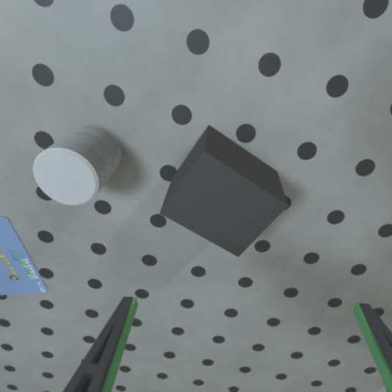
From the camera, how far is the cylinder at (77, 165)?

about 168 mm

How far does the surface at (208, 10) lie from the point of view of this shot?

about 162 mm

How far do you reckon the surface at (114, 179) is from the cylinder at (77, 165)?

about 55 mm

depth of the surface at (124, 385)

about 368 mm

What distance is the block at (224, 193) from the camera at?

about 167 mm

Find the depth of the surface at (214, 134).

about 185 mm

how far away is the surface at (194, 239) from the camera in this shot

about 244 mm

